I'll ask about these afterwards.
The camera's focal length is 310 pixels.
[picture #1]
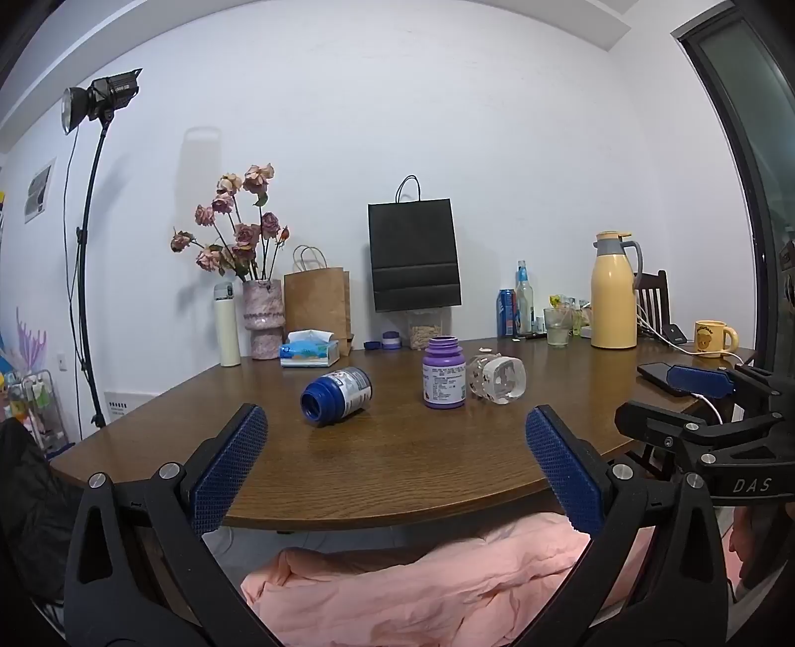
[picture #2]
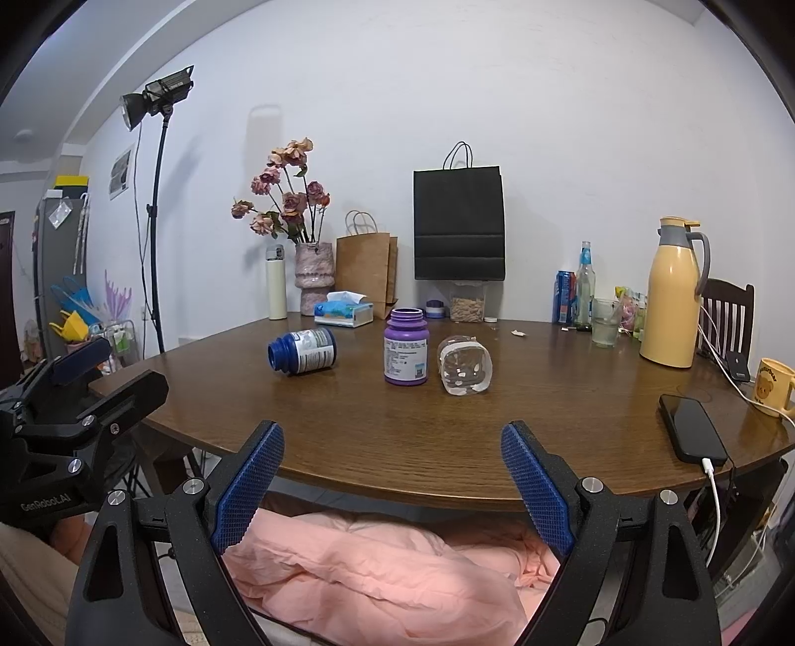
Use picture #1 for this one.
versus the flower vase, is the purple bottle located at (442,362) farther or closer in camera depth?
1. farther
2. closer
2. closer
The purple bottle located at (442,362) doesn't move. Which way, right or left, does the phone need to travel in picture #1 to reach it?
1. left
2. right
1. left
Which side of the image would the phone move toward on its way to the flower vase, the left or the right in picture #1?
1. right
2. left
2. left
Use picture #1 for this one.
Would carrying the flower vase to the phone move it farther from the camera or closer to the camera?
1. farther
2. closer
2. closer
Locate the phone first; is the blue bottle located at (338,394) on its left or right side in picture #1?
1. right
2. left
2. left
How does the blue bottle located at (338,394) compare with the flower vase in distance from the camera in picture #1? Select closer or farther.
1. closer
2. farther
1. closer
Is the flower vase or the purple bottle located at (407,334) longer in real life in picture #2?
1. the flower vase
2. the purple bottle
1. the flower vase
